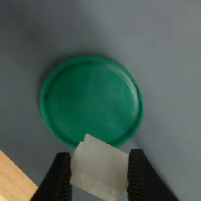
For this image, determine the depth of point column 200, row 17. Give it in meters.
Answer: 0.194 meters
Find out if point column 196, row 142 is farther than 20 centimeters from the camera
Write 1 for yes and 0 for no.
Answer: 1
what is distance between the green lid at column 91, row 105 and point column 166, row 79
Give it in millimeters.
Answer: 66 millimeters
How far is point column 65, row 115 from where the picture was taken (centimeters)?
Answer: 22.6 centimeters
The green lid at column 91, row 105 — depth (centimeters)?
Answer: 22.1 centimeters
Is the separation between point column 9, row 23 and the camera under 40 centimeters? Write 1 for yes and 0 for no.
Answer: 1
